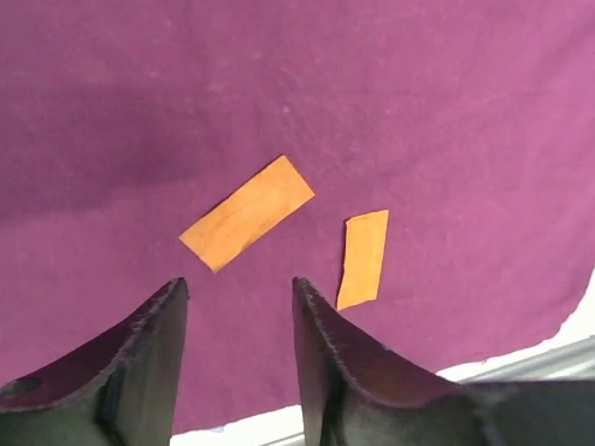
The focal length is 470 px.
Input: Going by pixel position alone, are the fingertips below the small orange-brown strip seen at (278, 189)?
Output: Yes.
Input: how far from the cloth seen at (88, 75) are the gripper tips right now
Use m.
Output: About 0.085 m from the cloth.
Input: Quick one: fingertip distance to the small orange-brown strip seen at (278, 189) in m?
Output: The gap is 0.065 m.
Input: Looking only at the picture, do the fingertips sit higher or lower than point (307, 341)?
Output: In the picture, the fingertips appear higher than point (307, 341).
